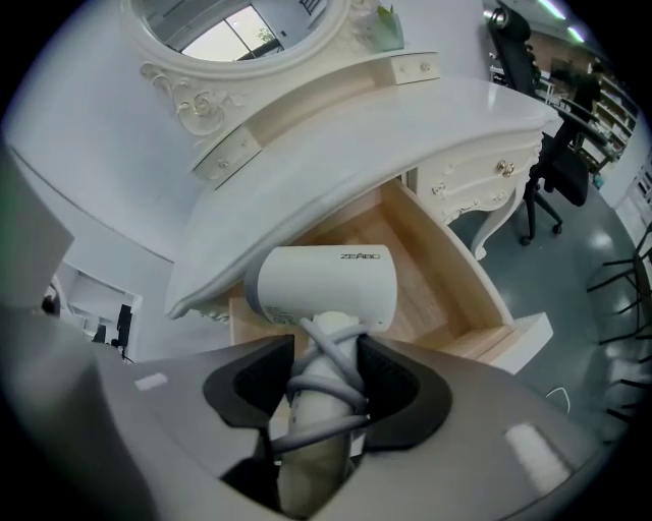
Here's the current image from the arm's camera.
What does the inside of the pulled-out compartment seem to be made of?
It seems to be made of light-colored wood.

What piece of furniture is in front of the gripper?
A white vanity table with a mirror

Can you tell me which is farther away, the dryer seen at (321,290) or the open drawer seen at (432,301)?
the open drawer

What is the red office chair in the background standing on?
The chair is black, not red; it's on a grey floor.

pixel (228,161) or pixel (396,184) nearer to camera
pixel (396,184)

